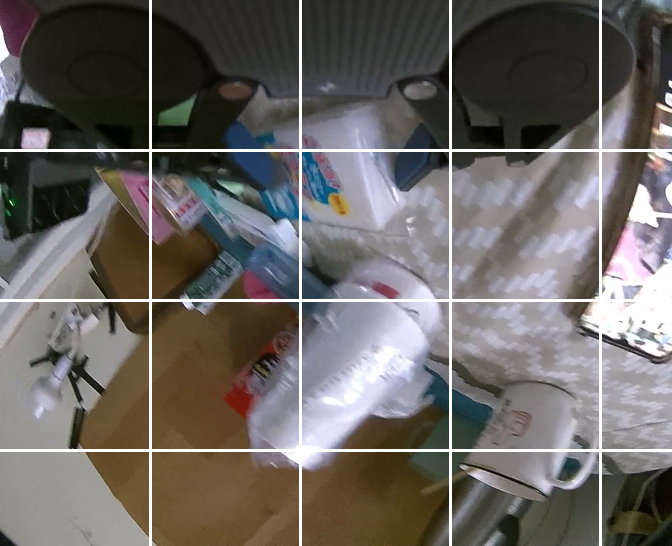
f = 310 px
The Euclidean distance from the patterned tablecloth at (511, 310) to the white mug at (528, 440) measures 11 cm.
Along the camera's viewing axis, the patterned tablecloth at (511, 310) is 16 cm out.
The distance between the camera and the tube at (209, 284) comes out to 55 cm.
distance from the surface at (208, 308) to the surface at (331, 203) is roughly 48 cm
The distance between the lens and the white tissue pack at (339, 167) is 15 cm.
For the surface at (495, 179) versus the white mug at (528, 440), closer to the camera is the surface at (495, 179).
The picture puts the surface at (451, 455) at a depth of 36 cm.
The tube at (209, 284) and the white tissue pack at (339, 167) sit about 47 cm from each other.
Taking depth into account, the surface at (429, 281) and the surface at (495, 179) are 10 cm apart.
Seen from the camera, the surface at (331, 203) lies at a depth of 17 cm.
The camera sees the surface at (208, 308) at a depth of 57 cm.
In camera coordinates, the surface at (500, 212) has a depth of 13 cm.
